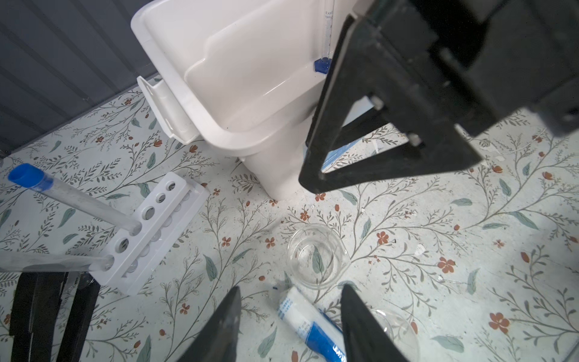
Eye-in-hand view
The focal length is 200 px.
Checking point 517,274 against point 353,134, the farther from the camera turns out to be point 517,274.
From point 353,134 to the white rack located at 157,228 it is 26.0 cm.
The distance between the camera and the white rack located at 157,228 comes out to 26.0 cm.
